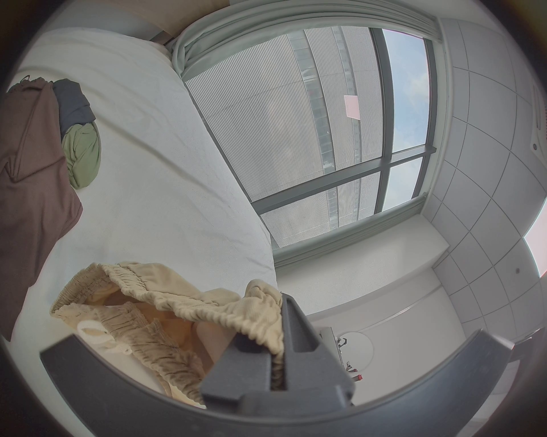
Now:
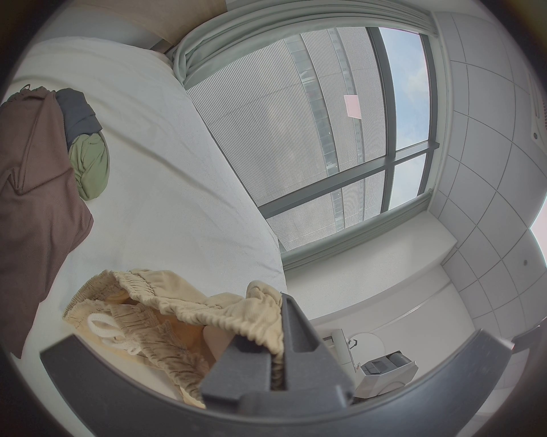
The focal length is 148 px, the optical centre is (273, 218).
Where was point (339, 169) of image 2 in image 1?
[336, 168]
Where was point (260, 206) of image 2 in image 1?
[253, 202]
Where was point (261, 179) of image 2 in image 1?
[256, 175]
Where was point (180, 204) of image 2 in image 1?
[170, 196]
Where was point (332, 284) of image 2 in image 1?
[323, 282]
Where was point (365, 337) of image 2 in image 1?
[355, 336]
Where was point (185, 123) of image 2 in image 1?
[181, 115]
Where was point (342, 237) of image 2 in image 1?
[334, 236]
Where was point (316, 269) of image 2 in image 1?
[307, 267]
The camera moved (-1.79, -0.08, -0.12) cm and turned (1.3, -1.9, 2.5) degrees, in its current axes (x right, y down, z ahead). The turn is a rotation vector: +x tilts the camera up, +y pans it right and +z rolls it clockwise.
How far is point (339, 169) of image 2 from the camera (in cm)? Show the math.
Match in image 1: (336, 168)
Lens distortion: too large to triangulate
Estimated depth ≈ 144.3 cm
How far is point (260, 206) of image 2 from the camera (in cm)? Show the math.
Match in image 1: (253, 202)
Lens distortion: small
Without the rotation = (253, 202) rotated by (-1.3, 1.9, -2.5) degrees = (257, 206)
Parallax in x = 257 − 260 = -3 px, too small to triangulate
Estimated depth ≈ 159.6 cm
